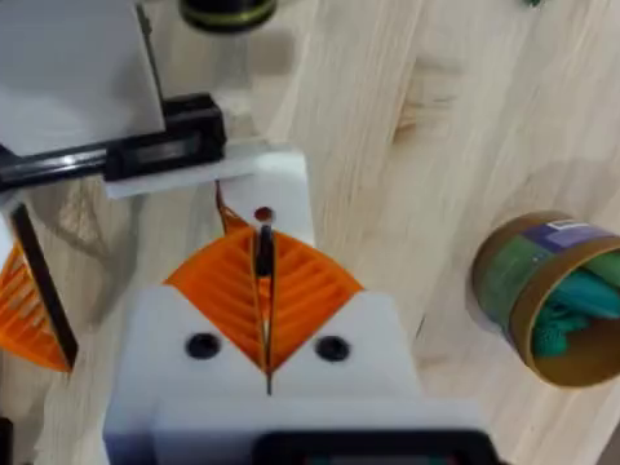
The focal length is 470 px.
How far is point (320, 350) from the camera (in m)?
0.121
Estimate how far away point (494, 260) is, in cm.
43.5
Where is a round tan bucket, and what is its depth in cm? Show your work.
Position in the image: (509, 279)
Endpoints: (538, 376), (595, 226)
Span in pixels = √((595 − 538)² + (376 − 226)²) = 160 px
Real span ≈ 13.7 cm
Distance = focal length × real span ÷ span in pixels = 470 × 13.7 ÷ 160 = 40.2 cm
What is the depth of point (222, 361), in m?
0.118
